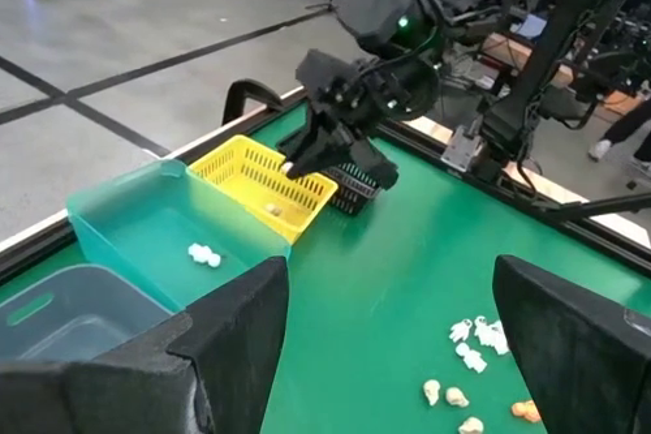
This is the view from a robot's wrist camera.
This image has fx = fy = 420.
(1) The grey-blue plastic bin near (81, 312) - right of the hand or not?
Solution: No.
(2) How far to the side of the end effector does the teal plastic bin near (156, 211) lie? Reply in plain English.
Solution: 23.9 cm left, more or less.
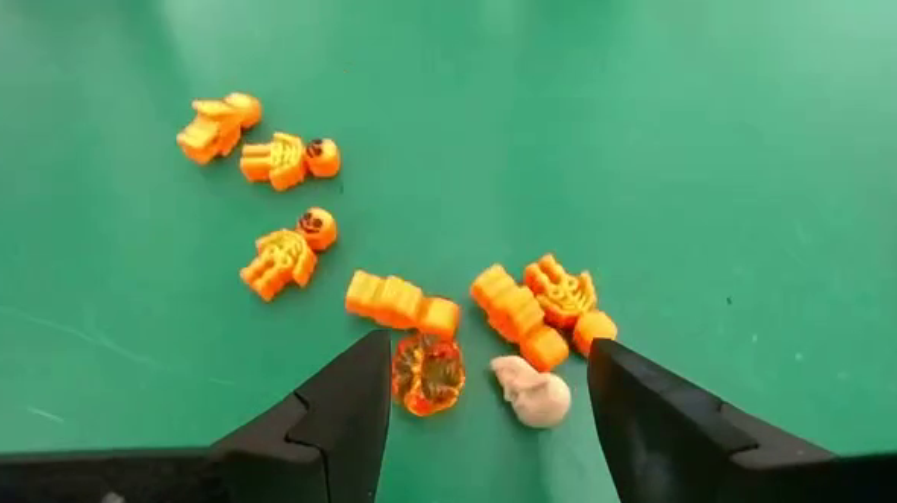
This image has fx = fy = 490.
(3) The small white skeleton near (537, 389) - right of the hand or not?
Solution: Yes.
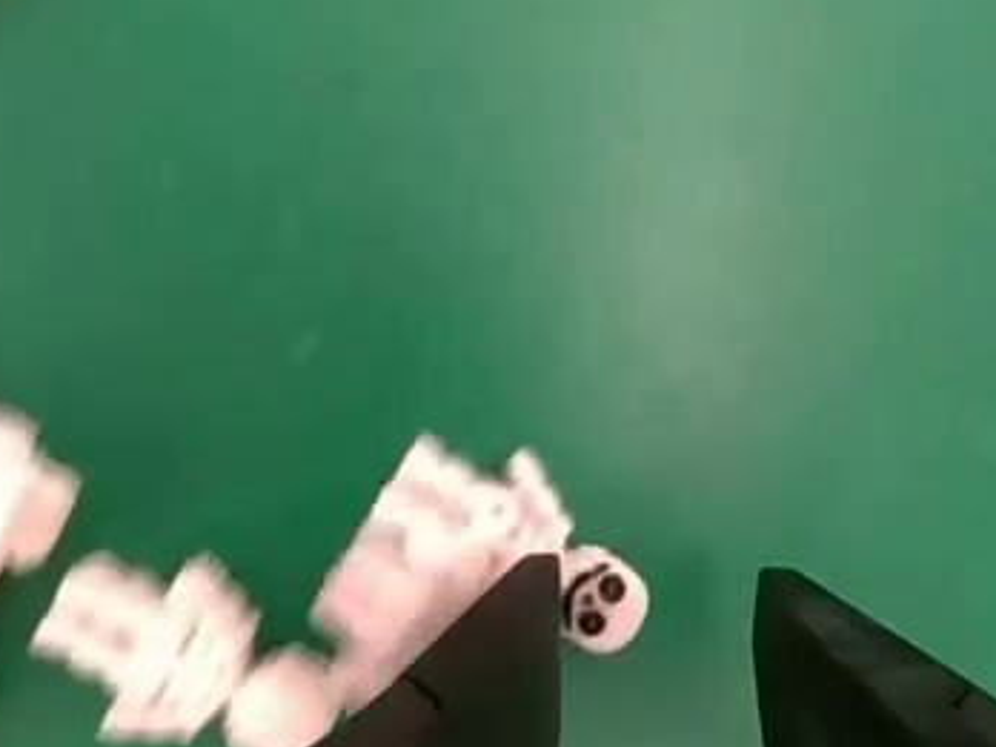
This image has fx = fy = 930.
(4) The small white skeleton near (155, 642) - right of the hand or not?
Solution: No.
